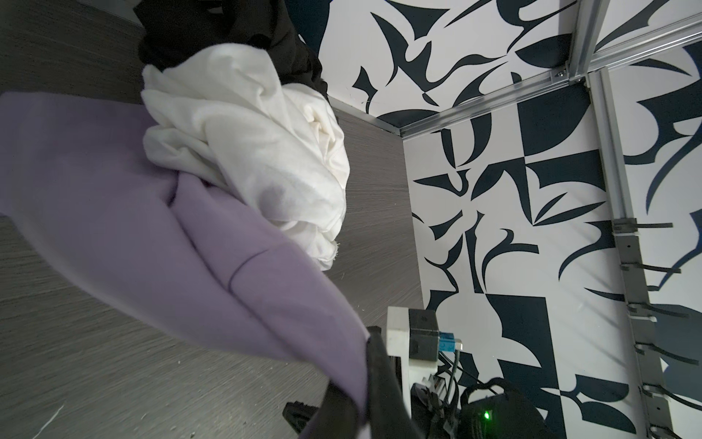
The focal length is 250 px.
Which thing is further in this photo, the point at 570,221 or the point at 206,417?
the point at 570,221

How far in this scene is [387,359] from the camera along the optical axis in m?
0.077

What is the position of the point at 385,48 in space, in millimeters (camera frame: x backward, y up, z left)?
(-429, 267, -48)

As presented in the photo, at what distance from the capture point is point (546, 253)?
0.606m

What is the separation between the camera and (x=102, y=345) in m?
0.210

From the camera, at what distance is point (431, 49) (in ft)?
1.486

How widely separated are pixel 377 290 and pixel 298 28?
1.549 feet

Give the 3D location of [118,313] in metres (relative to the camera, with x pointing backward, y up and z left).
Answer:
(-0.221, -0.085, 0.216)

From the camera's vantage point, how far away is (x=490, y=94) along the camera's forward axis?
647 mm

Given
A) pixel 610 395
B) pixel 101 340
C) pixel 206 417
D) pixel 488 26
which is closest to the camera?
pixel 101 340

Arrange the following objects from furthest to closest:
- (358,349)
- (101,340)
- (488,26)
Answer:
(488,26) > (101,340) > (358,349)

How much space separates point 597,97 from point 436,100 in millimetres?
332

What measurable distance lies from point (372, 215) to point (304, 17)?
36.2cm

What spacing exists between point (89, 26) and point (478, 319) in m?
0.883

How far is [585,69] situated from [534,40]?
160mm

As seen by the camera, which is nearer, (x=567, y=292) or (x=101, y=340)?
(x=101, y=340)

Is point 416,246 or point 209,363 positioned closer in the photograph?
point 209,363

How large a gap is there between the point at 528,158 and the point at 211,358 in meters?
0.742

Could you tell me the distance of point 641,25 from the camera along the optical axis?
1.490 feet

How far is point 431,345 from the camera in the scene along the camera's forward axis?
21.0cm

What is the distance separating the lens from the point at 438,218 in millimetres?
762

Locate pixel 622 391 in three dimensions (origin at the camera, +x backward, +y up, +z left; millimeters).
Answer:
(-533, -366, -572)

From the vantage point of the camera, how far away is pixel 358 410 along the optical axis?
61 mm
